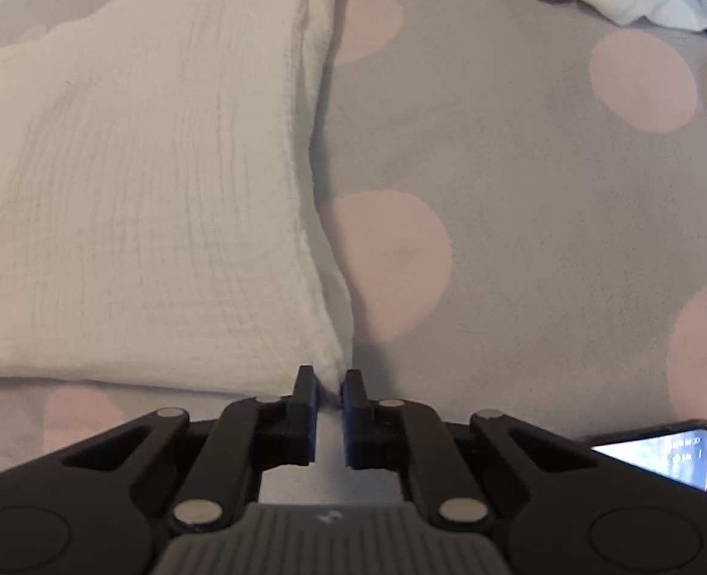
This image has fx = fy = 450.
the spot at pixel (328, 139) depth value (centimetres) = 21
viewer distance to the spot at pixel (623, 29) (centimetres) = 20
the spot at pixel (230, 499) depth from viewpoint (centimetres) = 6
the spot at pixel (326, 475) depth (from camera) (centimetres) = 18
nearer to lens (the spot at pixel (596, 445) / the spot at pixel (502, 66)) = spot at pixel (596, 445)
